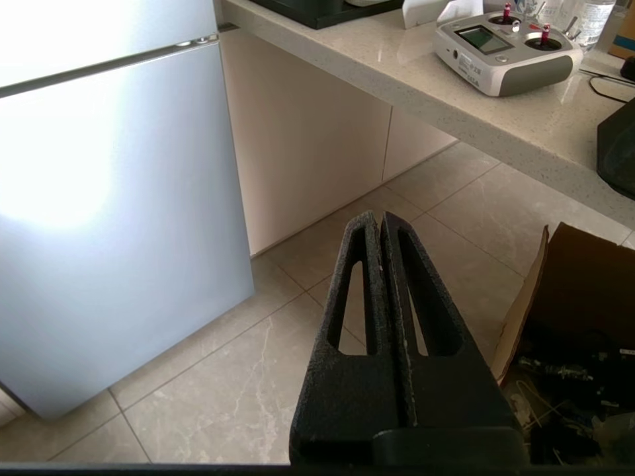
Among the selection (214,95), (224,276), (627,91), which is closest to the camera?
(627,91)

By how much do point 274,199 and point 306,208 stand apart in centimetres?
16.6

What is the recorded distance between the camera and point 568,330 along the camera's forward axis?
124.3 centimetres

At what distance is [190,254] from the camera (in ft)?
3.635

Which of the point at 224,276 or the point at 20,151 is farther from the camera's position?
the point at 224,276

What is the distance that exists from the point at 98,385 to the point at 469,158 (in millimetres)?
1724

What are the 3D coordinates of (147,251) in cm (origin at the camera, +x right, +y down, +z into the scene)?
(-38.8, 3.1, 100.9)

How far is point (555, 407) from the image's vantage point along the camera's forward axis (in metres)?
1.149

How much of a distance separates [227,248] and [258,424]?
47.2cm

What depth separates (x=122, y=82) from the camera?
2.539 feet

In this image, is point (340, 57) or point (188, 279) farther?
point (188, 279)

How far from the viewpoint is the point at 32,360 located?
3.181 feet

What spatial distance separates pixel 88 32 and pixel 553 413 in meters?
1.371

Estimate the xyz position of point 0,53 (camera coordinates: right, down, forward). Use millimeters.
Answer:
(-455, -265, 643)

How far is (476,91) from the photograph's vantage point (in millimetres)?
593

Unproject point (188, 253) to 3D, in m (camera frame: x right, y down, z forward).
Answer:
(-0.319, 0.038, 1.098)

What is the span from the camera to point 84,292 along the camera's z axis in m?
0.959

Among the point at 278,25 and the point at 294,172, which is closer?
the point at 278,25

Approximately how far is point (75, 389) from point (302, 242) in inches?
32.21

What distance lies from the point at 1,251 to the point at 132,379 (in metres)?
0.569

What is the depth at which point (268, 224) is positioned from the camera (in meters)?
1.390

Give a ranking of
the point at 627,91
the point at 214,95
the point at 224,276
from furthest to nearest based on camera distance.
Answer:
the point at 224,276
the point at 214,95
the point at 627,91

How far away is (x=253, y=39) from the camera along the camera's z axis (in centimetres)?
98.1
